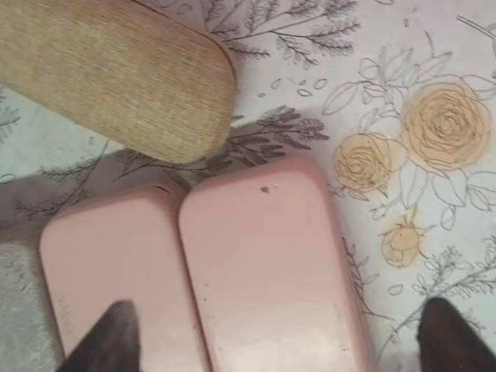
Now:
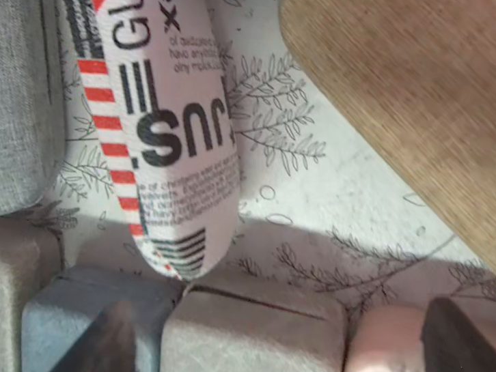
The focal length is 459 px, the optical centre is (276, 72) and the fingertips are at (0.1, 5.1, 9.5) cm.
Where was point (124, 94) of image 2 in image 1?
out of view
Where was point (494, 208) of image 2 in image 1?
[71, 89]
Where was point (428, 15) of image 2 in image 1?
out of view
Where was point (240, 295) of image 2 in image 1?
out of view
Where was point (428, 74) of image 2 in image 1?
[8, 24]
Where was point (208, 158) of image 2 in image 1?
out of view
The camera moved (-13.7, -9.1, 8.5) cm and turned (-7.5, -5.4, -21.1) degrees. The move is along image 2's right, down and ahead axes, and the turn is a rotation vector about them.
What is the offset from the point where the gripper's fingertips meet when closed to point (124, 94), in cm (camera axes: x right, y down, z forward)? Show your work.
Match in image 1: out of view, so can't triangulate
Depth by eye ≈ 14.8 cm
Right of the camera = (x - centre x) × depth / focal length = (124 - 276) × 14.8 / 459 = -4.9 cm
Down from the camera = (y - centre y) × depth / focal length = (94 - 72) × 14.8 / 459 = 0.7 cm
From the fingertips = (right, down, depth) - fingertips = (-4.9, 0.7, 14.8) - (0.1, 5.1, 9.5) = (-5.0, -4.4, 5.3) cm
Between the fingers? no
